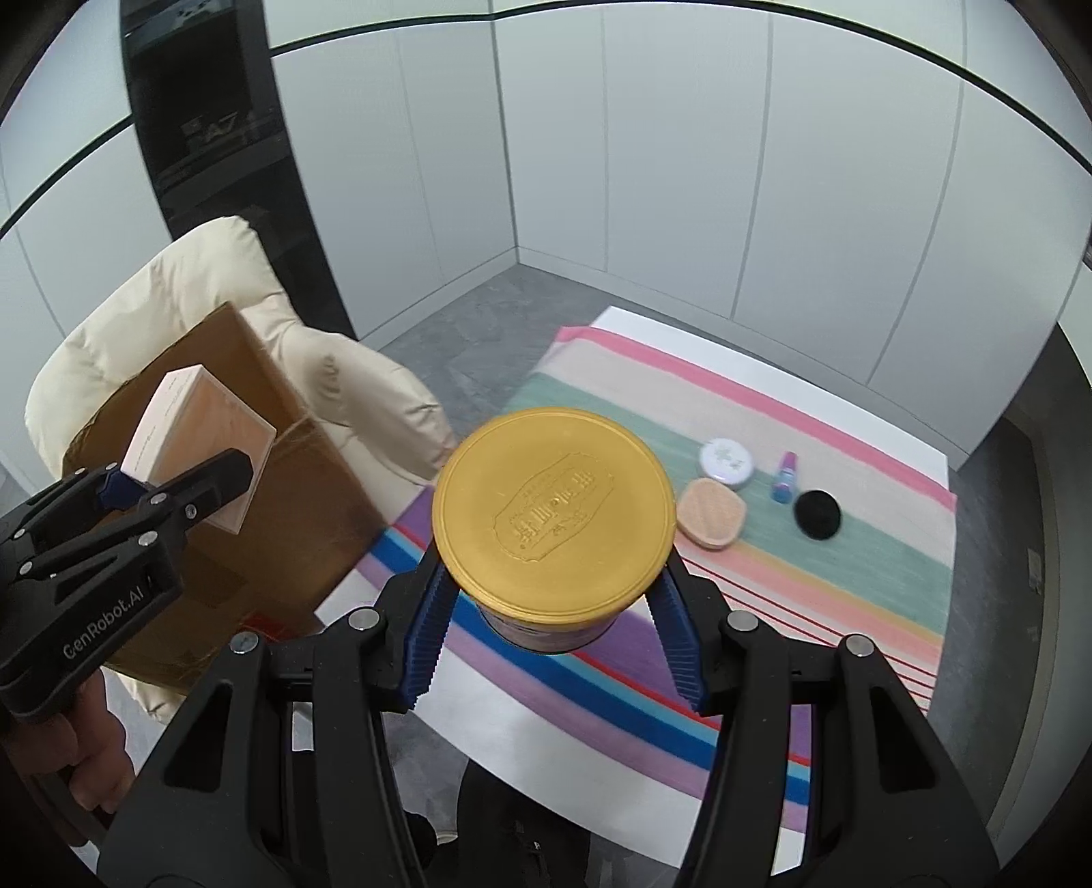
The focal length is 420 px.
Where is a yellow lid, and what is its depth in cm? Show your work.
Pixel: (551, 507)
Edges: (437, 487), (670, 545)
Apparent span = √((670 - 437)² + (545 - 487)²) = 240 px
True span ≈ 5.4 cm
Depth = focal length · true span / apparent span = 420 · 5.4 / 240 = 9.4 cm
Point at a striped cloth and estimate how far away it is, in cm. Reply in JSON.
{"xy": [881, 580], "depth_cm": 29.6}
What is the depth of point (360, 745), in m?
0.04
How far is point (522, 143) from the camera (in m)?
1.23
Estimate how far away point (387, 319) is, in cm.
130.6
